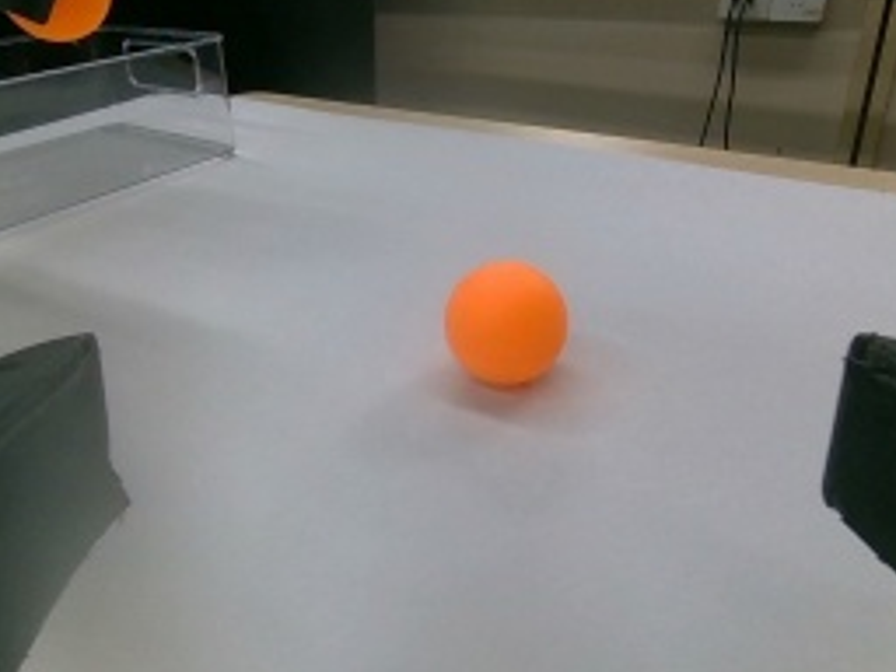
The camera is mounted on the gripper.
Which appears later when sweeping across the photo from right to left, the orange table tennis ball located at column 82, row 5 or the orange ping-pong ball located at column 505, row 309?
=> the orange table tennis ball
If the orange table tennis ball located at column 82, row 5 and the orange ping-pong ball located at column 505, row 309 are sorted by x with reverse=False, which ends up last, the orange table tennis ball located at column 82, row 5 or the orange ping-pong ball located at column 505, row 309?
=> the orange ping-pong ball
